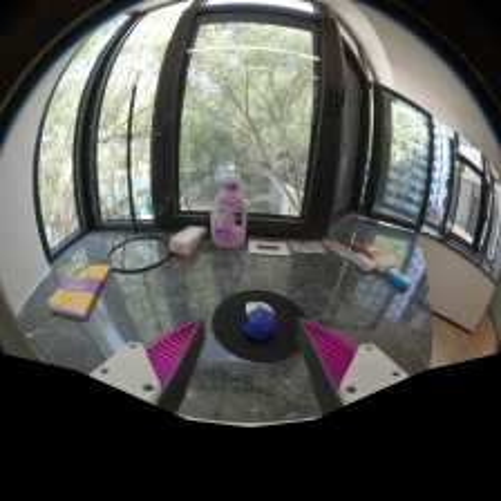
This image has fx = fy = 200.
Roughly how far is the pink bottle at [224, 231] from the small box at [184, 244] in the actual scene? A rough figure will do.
15 cm.
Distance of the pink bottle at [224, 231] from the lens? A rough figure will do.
69 cm.
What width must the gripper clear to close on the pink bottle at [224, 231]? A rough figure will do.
11 cm.
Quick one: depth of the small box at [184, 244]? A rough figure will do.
62 cm.
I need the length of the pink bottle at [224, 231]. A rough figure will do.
26 cm.
